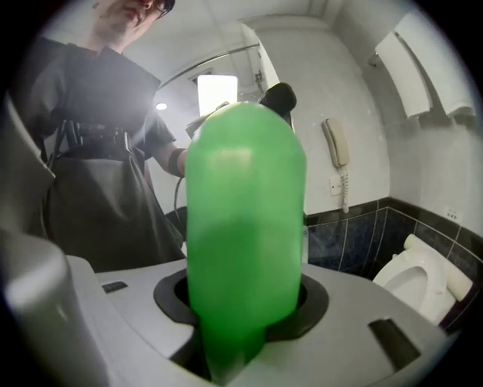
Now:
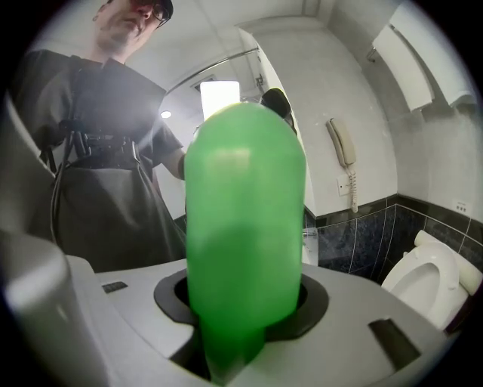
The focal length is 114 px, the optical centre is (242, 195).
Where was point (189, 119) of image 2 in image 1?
[184, 112]
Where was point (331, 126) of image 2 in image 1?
[327, 127]
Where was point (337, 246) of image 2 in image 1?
[327, 245]
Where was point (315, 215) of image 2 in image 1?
[306, 214]
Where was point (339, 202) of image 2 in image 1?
[331, 202]
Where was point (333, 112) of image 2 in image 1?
[330, 113]
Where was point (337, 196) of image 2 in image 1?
[329, 196]
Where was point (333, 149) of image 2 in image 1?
[327, 149]
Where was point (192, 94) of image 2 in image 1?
[189, 87]
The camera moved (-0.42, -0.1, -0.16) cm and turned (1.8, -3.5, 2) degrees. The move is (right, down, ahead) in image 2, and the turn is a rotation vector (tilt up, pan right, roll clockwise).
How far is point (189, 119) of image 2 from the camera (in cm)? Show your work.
Same point in image 1: (184, 112)
Lens distortion: too large to triangulate
Depth ≈ 138.8 cm
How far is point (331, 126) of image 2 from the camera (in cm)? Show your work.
Same point in image 1: (327, 127)
Lens distortion: too large to triangulate
Depth ≈ 37.4 cm
